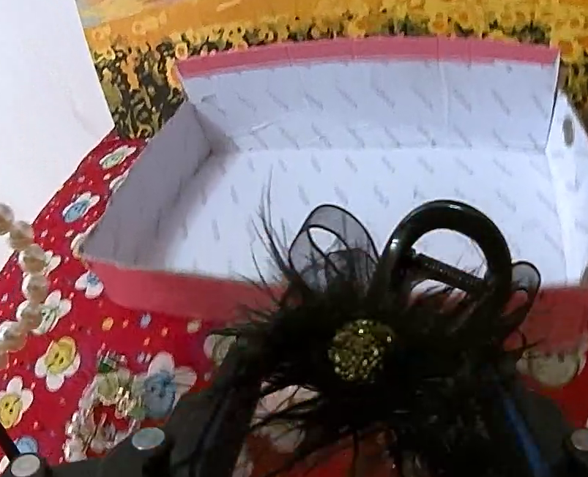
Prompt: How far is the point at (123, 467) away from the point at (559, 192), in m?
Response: 0.274 m.

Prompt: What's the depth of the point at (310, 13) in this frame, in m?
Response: 0.307 m.

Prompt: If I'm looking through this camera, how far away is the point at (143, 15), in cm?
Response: 35.0 cm.

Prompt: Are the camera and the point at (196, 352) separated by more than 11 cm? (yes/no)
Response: Yes.

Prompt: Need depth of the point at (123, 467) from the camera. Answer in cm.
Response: 6.8 cm.

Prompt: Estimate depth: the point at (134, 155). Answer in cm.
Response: 42.0 cm.

